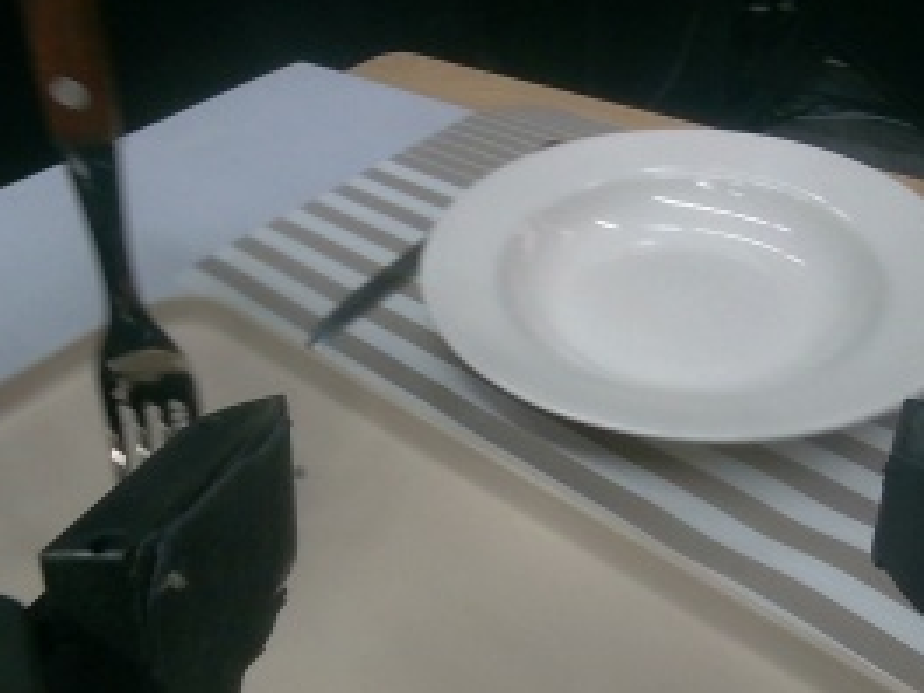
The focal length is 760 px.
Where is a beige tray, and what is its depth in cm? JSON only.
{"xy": [509, 673], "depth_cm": 21.3}
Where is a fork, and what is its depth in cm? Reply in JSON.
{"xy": [148, 390], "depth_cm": 18.8}
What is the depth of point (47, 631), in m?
0.062
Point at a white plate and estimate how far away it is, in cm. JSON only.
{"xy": [698, 285], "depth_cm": 33.1}
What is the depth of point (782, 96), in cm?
184.8
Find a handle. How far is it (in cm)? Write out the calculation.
Location: (75, 47)
Endpoints: (37, 68), (106, 55)
Apparent size = √((106 − 37)² + (68 − 55)²) = 70 px
Actual size ≈ 1.4 cm
Distance from the camera = focal length × actual size ÷ apparent size = 760 × 1.4 ÷ 70 = 15.2 cm
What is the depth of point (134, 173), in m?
0.469
